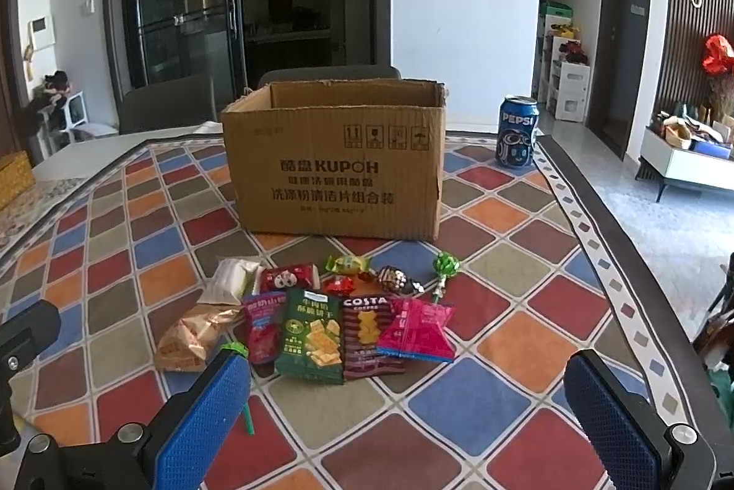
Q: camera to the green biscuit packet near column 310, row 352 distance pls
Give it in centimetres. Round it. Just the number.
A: 26
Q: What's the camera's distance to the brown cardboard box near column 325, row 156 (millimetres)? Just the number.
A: 360
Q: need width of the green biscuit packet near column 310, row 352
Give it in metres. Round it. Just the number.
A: 0.05
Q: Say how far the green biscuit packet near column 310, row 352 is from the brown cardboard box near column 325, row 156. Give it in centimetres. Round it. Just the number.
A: 19
